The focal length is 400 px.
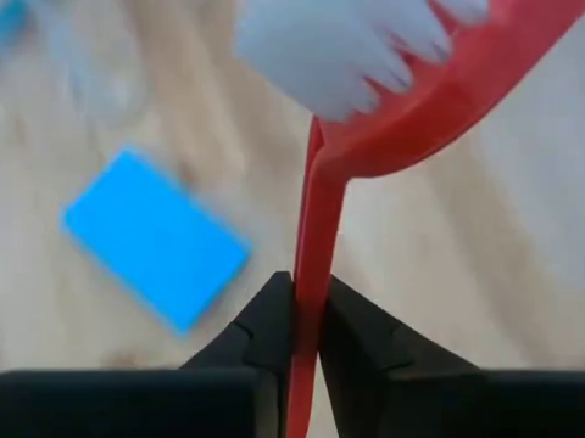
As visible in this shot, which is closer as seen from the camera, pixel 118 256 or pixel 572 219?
pixel 118 256

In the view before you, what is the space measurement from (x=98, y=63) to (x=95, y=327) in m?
0.192

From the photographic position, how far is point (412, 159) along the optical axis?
66mm

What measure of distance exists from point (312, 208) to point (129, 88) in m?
0.260

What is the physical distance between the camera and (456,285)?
0.276 metres

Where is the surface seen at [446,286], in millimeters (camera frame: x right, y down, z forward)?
(103, 46, 275)

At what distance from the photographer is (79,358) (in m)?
0.241

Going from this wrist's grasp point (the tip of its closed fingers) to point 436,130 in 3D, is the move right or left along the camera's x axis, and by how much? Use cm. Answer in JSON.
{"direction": "right", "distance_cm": 1.9}

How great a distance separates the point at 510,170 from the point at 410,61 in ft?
0.890

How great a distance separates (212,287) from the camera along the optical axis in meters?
0.249

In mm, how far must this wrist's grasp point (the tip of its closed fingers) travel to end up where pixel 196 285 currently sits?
154

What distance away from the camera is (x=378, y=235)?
0.914 feet

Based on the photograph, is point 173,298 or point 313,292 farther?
point 173,298

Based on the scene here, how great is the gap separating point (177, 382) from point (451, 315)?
0.268 metres

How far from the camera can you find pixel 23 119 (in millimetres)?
272

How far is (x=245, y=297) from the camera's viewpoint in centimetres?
26.0

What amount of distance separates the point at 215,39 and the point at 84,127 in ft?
0.386

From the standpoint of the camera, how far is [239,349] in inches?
2.50

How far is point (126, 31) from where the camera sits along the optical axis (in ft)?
0.969

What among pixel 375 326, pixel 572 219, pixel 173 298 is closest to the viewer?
pixel 375 326

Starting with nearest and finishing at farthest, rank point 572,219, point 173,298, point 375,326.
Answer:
point 375,326, point 173,298, point 572,219

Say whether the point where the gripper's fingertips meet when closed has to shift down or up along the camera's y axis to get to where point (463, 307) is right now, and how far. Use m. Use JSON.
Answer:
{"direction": "down", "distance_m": 0.040}

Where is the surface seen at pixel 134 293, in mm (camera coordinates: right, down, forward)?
(-103, 49, 253)

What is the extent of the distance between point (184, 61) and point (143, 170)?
9.6cm

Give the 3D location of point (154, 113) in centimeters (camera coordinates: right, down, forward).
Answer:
(-10.1, -7.7, 28.3)

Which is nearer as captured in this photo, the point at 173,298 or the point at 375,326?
the point at 375,326

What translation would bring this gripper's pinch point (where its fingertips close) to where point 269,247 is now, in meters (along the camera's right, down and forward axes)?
(-0.019, 0.001, 0.160)
